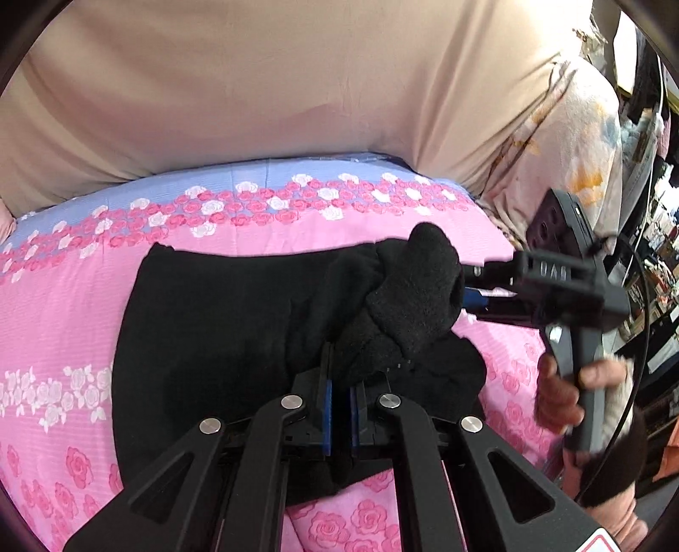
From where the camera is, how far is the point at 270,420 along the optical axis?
0.218ft

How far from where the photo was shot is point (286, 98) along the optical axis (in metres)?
0.336

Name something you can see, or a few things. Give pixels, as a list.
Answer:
- pink rose bedspread (64, 331)

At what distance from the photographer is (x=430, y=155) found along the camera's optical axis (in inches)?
21.02

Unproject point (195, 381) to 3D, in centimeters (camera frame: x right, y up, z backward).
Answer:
(-9.9, -6.6, -15.2)

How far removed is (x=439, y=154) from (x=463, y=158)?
0.080m

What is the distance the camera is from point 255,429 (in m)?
0.062

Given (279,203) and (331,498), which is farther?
(279,203)

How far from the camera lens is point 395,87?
380 mm

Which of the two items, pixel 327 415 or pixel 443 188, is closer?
pixel 327 415

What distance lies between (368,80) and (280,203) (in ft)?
0.889

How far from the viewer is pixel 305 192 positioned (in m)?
0.423

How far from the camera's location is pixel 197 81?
0.251 meters

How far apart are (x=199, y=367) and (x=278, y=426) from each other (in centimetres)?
12.4

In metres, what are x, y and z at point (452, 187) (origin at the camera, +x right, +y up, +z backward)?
(0.285, 0.250, -0.598)

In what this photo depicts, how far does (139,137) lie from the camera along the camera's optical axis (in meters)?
0.293

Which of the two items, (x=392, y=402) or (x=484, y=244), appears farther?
(x=484, y=244)

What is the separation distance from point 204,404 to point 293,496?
8.4 centimetres
